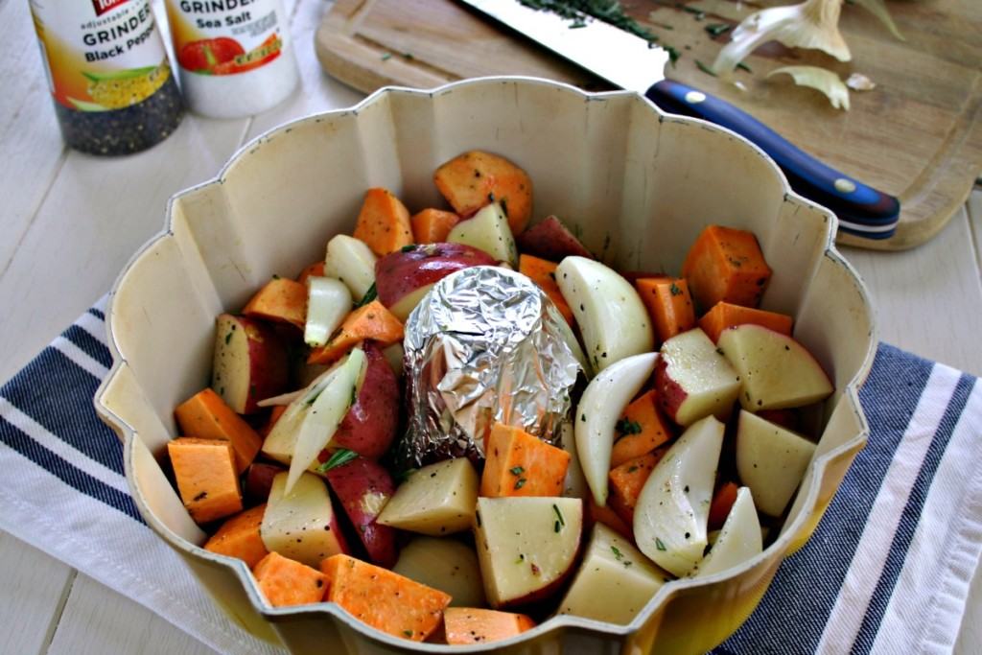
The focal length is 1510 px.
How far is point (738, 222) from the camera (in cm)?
56.1
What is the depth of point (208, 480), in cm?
50.0
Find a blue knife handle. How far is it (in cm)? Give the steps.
Location: (792, 160)
Opposite edges: (659, 81), (895, 227)
Size in pixels = √((895 − 659)² + (227 − 81)²) = 278 px
True size ≈ 11.1 cm
Distance from the camera = focal length × true size / size in pixels = 1510 × 11.1 / 278 = 60.3 cm
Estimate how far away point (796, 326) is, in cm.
54.0
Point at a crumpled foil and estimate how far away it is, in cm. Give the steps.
Location: (485, 364)
Opposite edges: (412, 466), (538, 288)
Size in pixels = √((538 − 412)² + (466 − 288)²) = 218 px
True size ≈ 7.4 cm
Distance from the camera = focal length × true size / size in pixels = 1510 × 7.4 / 218 = 51.3 cm
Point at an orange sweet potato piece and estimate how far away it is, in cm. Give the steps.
Location: (384, 597)
Opposite edges: (320, 569), (440, 621)
Size in pixels = √((440 − 320)² + (621 − 569)²) = 131 px
True size ≈ 4.0 cm
Distance from the camera = focal length × true size / size in pixels = 1510 × 4.0 / 131 = 46.1 cm
